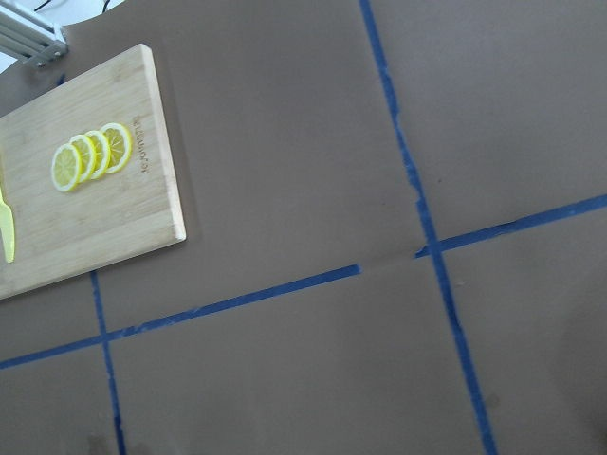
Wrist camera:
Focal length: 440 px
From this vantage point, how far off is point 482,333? About 15.0 inches.
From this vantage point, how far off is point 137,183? About 19.9 inches.
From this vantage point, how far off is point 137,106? About 20.2 inches.
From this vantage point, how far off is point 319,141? About 17.6 inches.
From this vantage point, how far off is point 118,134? About 20.3 inches.
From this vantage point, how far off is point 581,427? About 13.8 inches.
